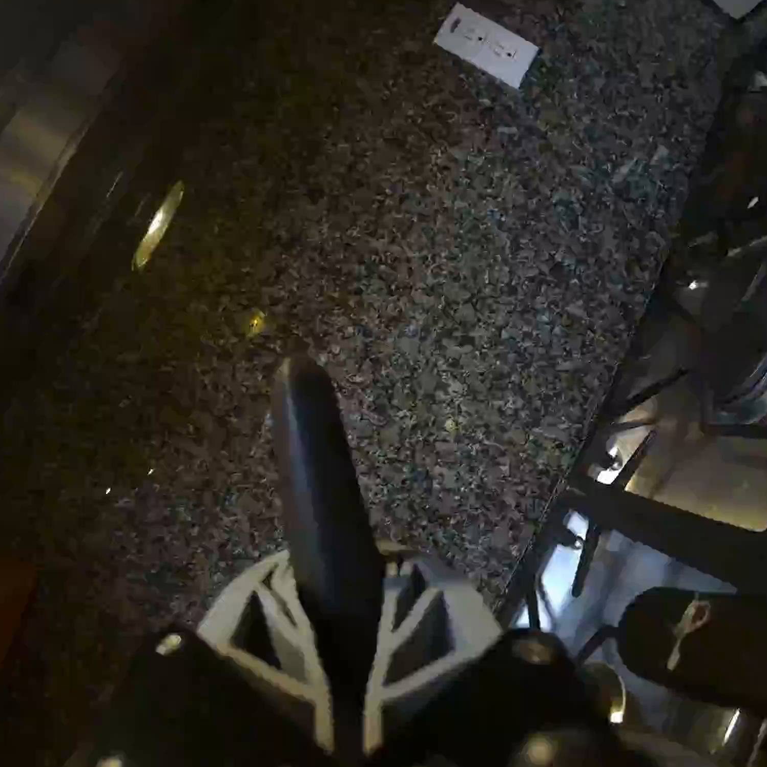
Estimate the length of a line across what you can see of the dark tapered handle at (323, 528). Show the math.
Physical size ≈ 1.8 cm
Opposite edges: (286, 539), (367, 516)
Size in pixels = √((367 - 286)² + (539 - 516)²) = 84 px
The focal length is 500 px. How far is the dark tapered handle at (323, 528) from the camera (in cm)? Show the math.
Depth = focal length × physical size / size in pixels = 500 × 1.8 / 84 = 10.7 cm
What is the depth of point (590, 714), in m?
0.06
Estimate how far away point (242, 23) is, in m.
0.51
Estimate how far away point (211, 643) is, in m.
0.08
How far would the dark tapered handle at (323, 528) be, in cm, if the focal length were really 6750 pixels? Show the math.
Depth = focal length × physical size / size in pixels = 6750 × 1.8 / 84 = 144.6 cm
